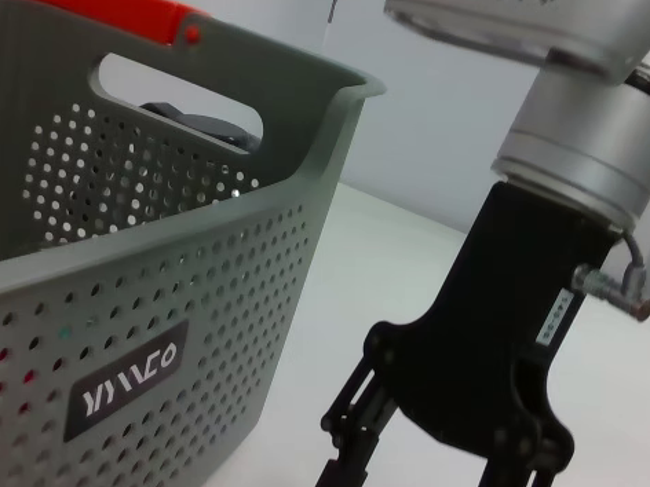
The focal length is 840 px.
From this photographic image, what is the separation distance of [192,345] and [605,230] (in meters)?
0.151

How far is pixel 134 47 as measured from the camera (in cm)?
46.2

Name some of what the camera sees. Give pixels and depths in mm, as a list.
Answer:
- bin [105, 293]: 242 mm

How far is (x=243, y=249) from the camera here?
12.40 inches

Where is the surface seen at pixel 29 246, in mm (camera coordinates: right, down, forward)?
(-179, 2, 514)

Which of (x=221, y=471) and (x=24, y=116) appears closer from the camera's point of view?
(x=221, y=471)

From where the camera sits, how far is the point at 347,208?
33.99 inches

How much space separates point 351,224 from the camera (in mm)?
818

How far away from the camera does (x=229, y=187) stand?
460 millimetres

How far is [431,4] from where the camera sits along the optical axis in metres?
0.284

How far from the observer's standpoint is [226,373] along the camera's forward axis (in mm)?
350

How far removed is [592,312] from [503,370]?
20.31 inches

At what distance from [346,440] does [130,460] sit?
0.297 ft

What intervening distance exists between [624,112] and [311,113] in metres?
0.185

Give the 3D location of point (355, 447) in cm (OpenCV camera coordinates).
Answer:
(1.3, 8.3, 34.4)

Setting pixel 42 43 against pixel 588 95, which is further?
pixel 42 43

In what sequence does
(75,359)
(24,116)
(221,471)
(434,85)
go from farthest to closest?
1. (434,85)
2. (24,116)
3. (221,471)
4. (75,359)

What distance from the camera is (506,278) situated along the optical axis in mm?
291
